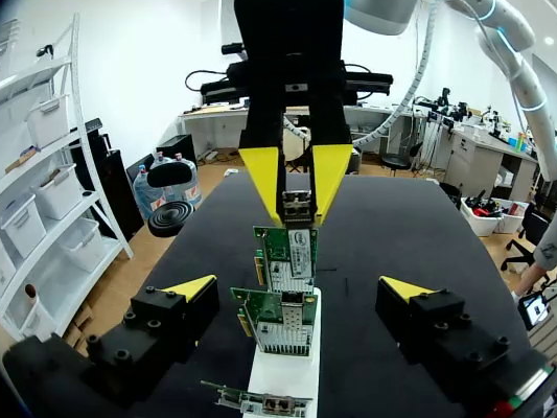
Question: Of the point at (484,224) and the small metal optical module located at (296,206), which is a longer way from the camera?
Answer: The point at (484,224)

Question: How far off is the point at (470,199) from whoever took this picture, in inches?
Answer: Approx. 53.1in

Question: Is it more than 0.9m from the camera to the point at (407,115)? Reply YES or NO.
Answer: YES

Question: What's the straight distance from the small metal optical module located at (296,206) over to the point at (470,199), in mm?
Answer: Approx. 2051mm

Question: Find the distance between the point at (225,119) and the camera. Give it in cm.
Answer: Approx. 301.7cm

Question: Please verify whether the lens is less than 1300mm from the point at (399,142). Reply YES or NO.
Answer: NO

